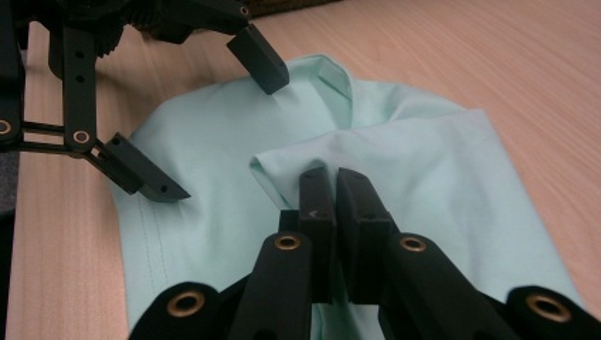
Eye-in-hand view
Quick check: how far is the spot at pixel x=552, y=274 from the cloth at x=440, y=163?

Around 6.1cm.

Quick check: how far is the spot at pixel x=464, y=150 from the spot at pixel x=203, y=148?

Around 14.0cm.

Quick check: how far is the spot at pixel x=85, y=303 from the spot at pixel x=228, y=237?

Around 6.3cm.

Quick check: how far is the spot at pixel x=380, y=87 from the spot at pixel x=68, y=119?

Around 16.5cm.

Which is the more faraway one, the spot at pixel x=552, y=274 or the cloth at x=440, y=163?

The cloth at x=440, y=163 is deeper.

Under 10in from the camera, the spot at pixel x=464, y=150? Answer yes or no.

Yes.

